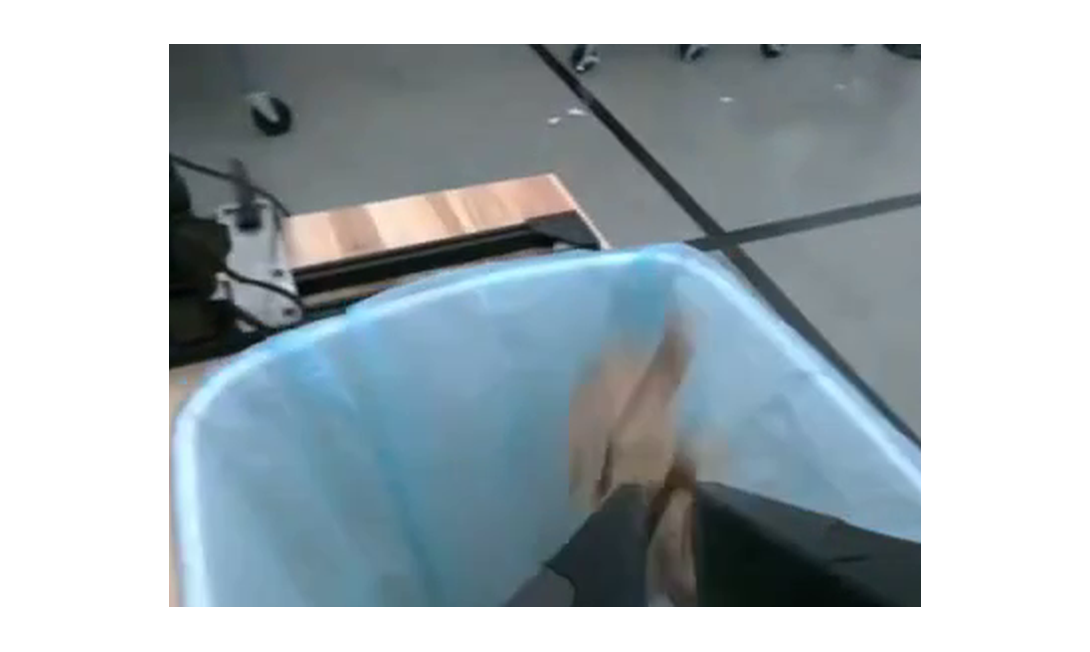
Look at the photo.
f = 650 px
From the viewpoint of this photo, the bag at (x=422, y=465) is 233 mm away.
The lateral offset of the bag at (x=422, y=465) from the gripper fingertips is 76 mm to the left.
